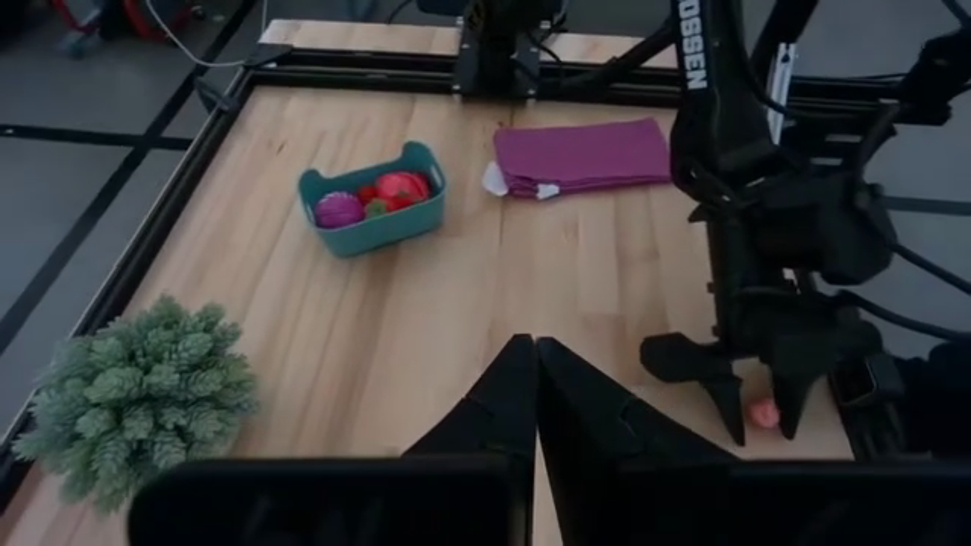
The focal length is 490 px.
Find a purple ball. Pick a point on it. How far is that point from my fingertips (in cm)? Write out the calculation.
Where the fingertips would meet: at (534, 363), depth ≈ 11.0 cm
Purple ball: at (336, 210), depth ≈ 53.2 cm
Forward = object depth - fingertip depth = 53.2 - 11.0 = 42.2 cm
Right of the fingertips ≈ -17.6 cm
Down from the fingertips ≈ -9.2 cm
Total distance = √(forward² + right² + down²) = √(42.2² + (-17.6)² + (-9.2)²) = 46.6 cm
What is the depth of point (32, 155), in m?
1.83
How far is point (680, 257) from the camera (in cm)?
55.9
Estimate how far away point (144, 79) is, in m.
2.11
